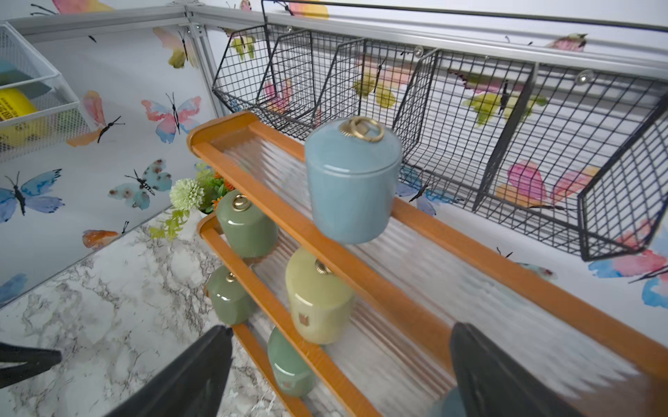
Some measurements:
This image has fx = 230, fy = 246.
After mirroring the image horizontally, which of the two has the smaller x coordinate, the pale blue canister seen at x=353, y=149 or the sage green canister seen at x=249, y=228?
A) the sage green canister B) the pale blue canister
B
In a Cartesian frame with y pointing up over the image, would subtracting the y of the pale blue canister seen at x=353, y=149 from the y of the sage green canister seen at x=249, y=228 give a positive or negative number?
A) positive B) negative
B
Suppose the sage green canister seen at x=249, y=228 and the pale blue canister seen at x=353, y=149 were shifted, keeping their distances from the camera, so it looked straight through both. Which would be in front, the sage green canister seen at x=249, y=228 or the pale blue canister seen at x=353, y=149?
A) the pale blue canister B) the sage green canister
A
Which of the pale blue canister seen at x=353, y=149 or the sage green canister seen at x=249, y=228 sits with a smaller gap to the image's lower border?
A) the sage green canister B) the pale blue canister
A
Would pulling the sage green canister seen at x=249, y=228 toward the pale blue canister seen at x=353, y=149 mean dragging it to the right in the image?
A) no B) yes
B
